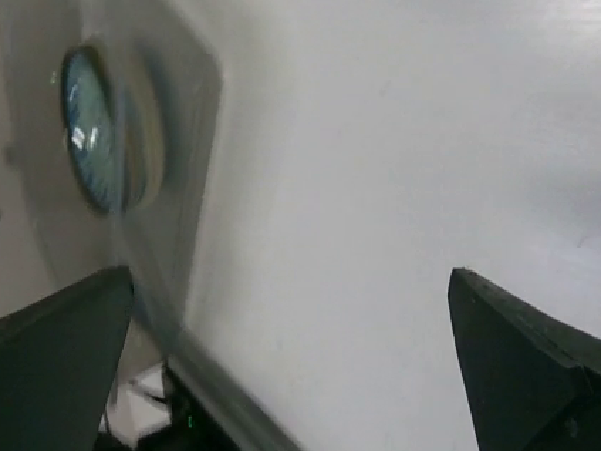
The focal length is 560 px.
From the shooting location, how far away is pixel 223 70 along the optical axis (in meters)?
0.377

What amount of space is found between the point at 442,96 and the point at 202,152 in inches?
9.71

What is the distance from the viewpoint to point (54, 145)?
65.3 cm

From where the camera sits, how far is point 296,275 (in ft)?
1.199

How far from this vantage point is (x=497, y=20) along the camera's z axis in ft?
0.652

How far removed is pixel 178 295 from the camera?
1.802 ft

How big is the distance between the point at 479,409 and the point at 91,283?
0.091m

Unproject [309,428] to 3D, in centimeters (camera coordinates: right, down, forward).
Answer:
(0.6, 14.7, 40.8)

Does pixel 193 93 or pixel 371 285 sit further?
pixel 193 93

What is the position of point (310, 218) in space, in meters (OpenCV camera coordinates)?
(0.006, -0.004, 0.335)

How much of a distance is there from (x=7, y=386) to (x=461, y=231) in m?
0.190

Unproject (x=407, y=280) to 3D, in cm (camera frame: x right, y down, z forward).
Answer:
(5.3, 2.7, 27.7)

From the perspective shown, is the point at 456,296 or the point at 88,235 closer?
the point at 456,296

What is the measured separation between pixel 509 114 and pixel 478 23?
0.036 m

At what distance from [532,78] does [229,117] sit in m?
0.237

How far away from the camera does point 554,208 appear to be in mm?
199

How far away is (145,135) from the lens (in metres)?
0.450

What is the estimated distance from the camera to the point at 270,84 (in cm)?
33.5

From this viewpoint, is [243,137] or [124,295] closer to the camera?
[124,295]

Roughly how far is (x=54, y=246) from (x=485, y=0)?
620mm

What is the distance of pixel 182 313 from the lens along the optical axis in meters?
0.565

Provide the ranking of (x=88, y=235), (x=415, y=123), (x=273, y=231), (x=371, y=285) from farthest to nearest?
(x=88, y=235)
(x=273, y=231)
(x=371, y=285)
(x=415, y=123)

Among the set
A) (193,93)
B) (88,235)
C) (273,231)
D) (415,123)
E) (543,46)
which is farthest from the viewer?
(88,235)
